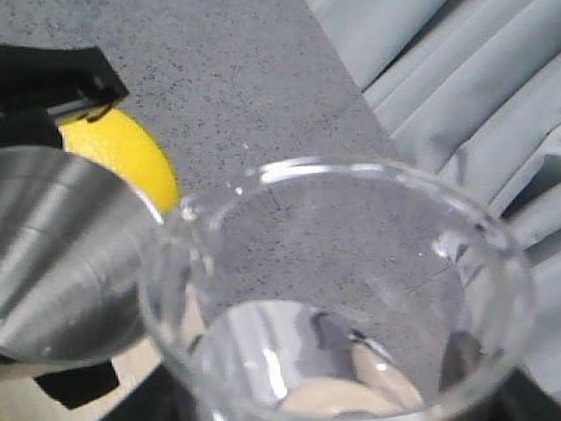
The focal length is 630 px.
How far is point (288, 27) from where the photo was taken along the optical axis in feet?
2.013

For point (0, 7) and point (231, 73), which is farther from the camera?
point (231, 73)

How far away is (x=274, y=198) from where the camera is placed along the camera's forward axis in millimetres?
100

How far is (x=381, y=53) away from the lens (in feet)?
2.029

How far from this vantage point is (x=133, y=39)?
18.32 inches

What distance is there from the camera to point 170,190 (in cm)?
30.2

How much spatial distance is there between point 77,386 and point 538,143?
44.2 centimetres

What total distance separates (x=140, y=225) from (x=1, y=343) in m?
0.034

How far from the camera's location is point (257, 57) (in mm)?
552

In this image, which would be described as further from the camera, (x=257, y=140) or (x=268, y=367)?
(x=257, y=140)

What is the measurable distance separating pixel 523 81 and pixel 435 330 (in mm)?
486

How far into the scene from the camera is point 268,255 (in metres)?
0.108

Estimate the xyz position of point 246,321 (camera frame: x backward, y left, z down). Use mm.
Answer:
(-116, 6, 20)

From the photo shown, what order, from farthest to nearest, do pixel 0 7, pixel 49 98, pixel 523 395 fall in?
pixel 0 7, pixel 49 98, pixel 523 395

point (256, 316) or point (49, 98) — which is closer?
point (256, 316)

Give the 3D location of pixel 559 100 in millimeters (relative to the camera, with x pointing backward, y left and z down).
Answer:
(-487, -220, -87)

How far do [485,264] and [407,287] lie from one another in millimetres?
17

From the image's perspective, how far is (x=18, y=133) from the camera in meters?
0.153

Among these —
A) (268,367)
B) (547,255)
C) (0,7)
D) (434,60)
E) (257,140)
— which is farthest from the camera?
(434,60)

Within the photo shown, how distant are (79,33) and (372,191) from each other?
0.386m

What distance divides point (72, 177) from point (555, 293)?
485mm

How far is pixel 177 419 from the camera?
88 millimetres

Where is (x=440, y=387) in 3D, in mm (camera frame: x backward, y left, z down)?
(-105, -27, 30)
